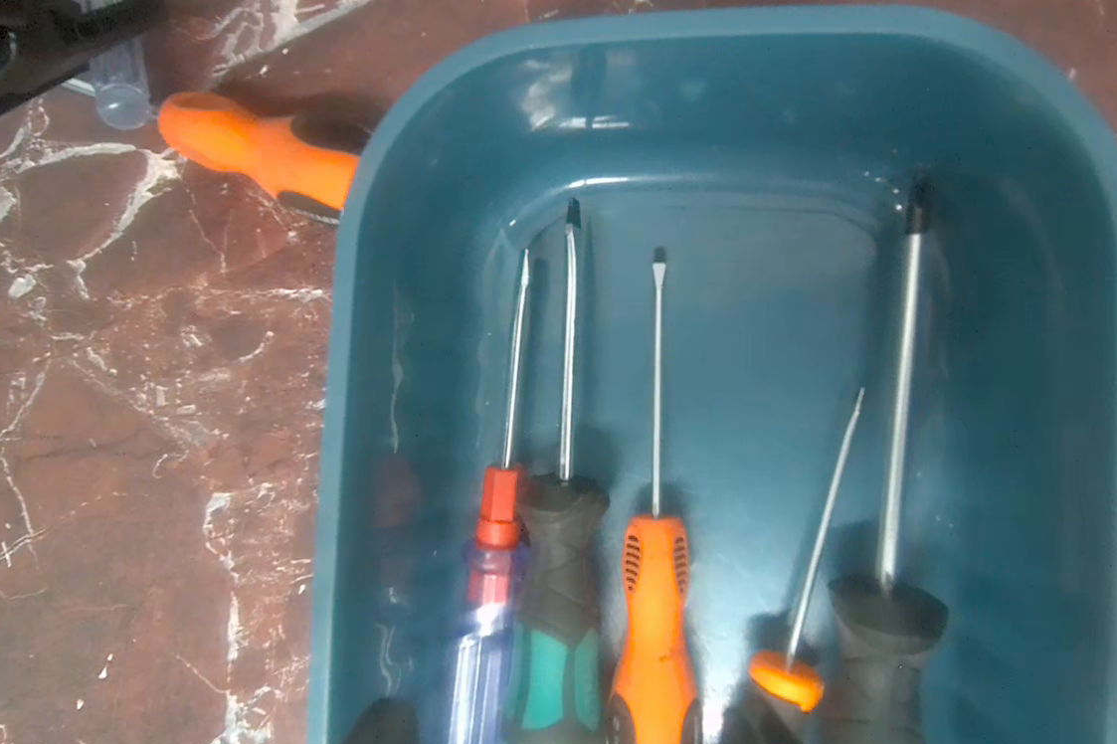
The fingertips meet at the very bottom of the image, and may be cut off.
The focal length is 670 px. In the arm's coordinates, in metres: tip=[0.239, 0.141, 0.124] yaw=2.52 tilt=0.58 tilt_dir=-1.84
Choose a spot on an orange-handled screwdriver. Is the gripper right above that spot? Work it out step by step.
Orange-handled screwdriver: pixel (655, 687)
Spot straight below the gripper: (644, 570)
Gap right in the picture ≈ 0.003 m
Gap up in the picture ≈ -0.028 m
Picture right, in the arm's axes = (cos(yaw), sin(yaw)) = (cos(2.52), sin(2.52)) = (-0.813, 0.582)
Picture up, in the arm's axes = (-sin(yaw), cos(yaw)) = (-0.582, -0.813)
Move = gap right × picture right + gap up × picture up = 0.003 × (-0.813, 0.582) + (-0.028) × (-0.582, -0.813) = (0.014, 0.025) m
Goal = tip + move = (0.239, 0.141) + (0.014, 0.025) = (0.253, 0.166) m
Distance to move = √(0.014² + 0.025²) = 0.029 m
Lined up (within 0.02 m)? 0.029 ≥ 0.02, so no
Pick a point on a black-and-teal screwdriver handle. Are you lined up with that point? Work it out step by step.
Black-and-teal screwdriver handle: pixel (888, 625)
Spot straight below the gripper: (644, 570)
Gap right in the picture ≈ 0.061 m
Gap up in the picture ≈ -0.007 m
Picture right, in the arm's axes = (cos(yaw), sin(yaw)) = (cos(2.52), sin(2.52)) = (-0.813, 0.582)
Picture up, in the arm's axes = (-sin(yaw), cos(yaw)) = (-0.582, -0.813)
Move = gap right × picture right + gap up × picture up = 0.061 × (-0.813, 0.582) + (-0.007) × (-0.582, -0.813) = (-0.046, 0.041) m
Goal = tip + move = (0.239, 0.141) + (-0.046, 0.041) = (0.193, 0.182) m
Distance to move = √((-0.046)² + 0.041²) = 0.062 m
Lined up (within 0.02 m)? 0.062 ≥ 0.02, so no
